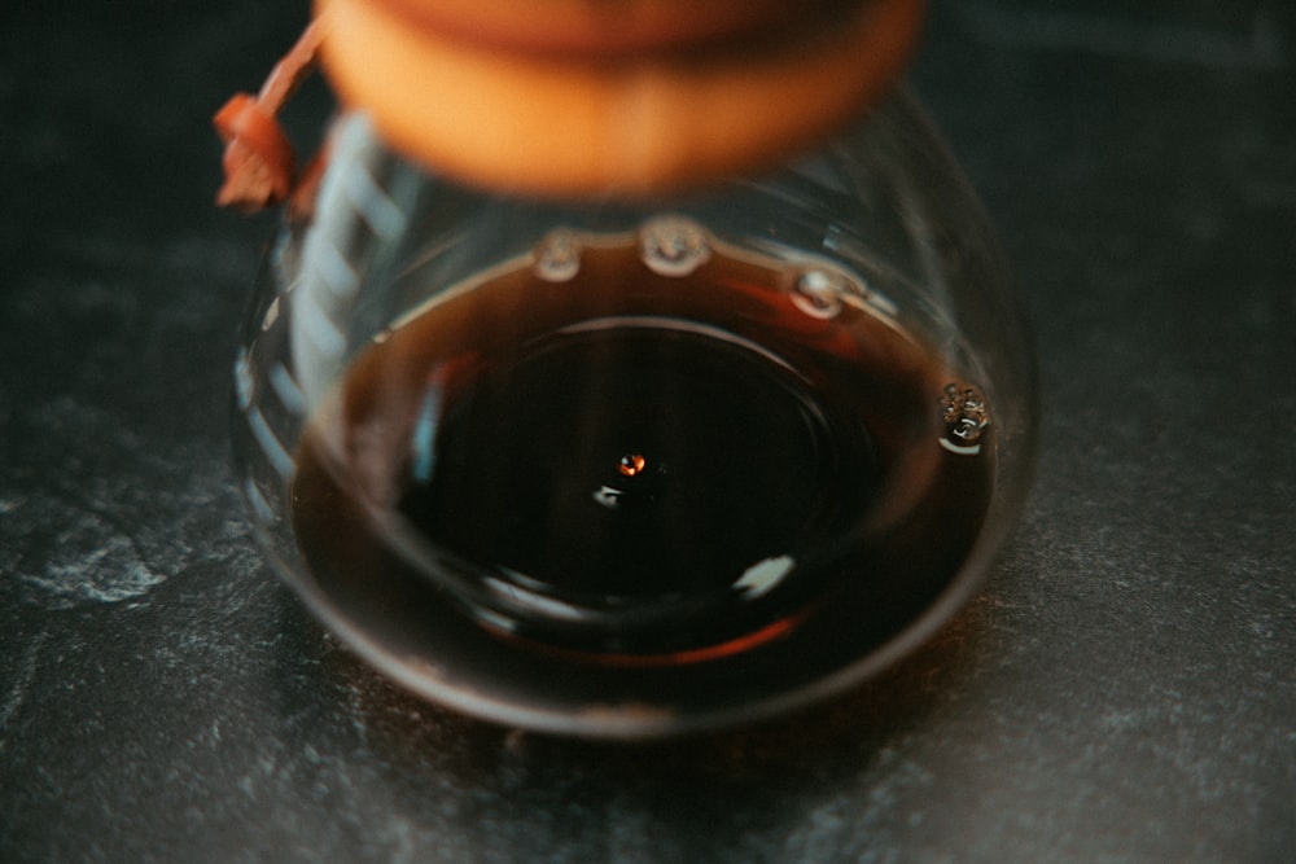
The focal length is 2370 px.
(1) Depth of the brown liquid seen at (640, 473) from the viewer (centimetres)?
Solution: Estimated at 39.2cm.
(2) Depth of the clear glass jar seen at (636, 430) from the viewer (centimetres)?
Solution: Estimated at 39.8cm.
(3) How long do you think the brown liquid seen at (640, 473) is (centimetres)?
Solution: It's about 11.4cm long.
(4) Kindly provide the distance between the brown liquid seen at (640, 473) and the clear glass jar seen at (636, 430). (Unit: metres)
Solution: About 0.009m.
